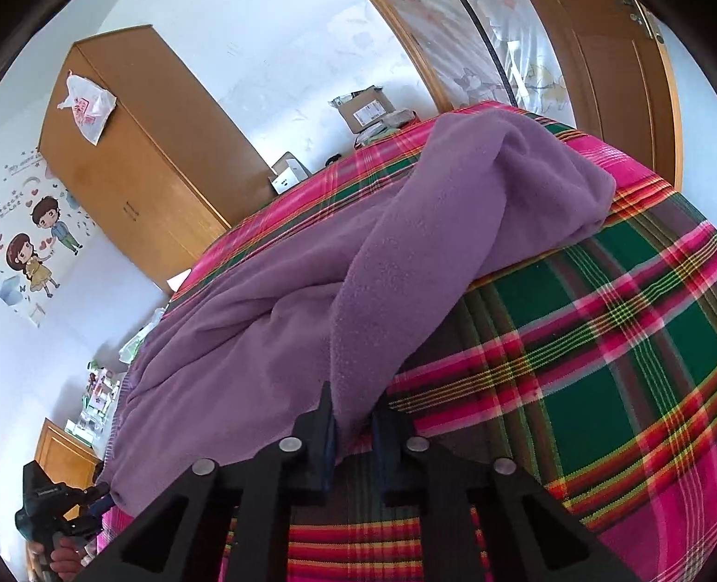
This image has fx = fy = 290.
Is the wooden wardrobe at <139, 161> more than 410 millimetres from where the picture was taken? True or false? True
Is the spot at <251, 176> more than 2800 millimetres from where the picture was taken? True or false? False
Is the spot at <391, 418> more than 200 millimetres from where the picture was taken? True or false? False
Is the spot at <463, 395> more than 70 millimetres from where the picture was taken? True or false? True
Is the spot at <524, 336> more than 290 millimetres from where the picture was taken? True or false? False
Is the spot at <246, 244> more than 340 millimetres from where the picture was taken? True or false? True
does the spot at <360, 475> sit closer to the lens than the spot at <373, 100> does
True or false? True
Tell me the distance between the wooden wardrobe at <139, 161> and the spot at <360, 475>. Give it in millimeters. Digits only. 1376
